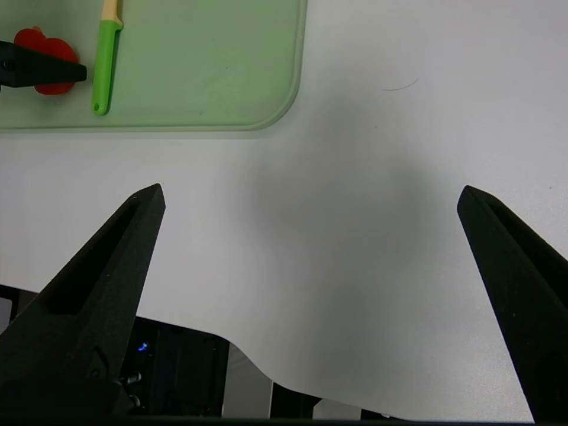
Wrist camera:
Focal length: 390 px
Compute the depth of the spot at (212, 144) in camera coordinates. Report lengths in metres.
0.280 m
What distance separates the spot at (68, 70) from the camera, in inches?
12.1 in
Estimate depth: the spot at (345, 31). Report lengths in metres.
0.254 m
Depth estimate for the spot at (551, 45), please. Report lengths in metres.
0.213 m
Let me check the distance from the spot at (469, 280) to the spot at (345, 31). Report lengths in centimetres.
17.3 cm
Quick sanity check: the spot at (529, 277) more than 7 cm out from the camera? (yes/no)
Yes
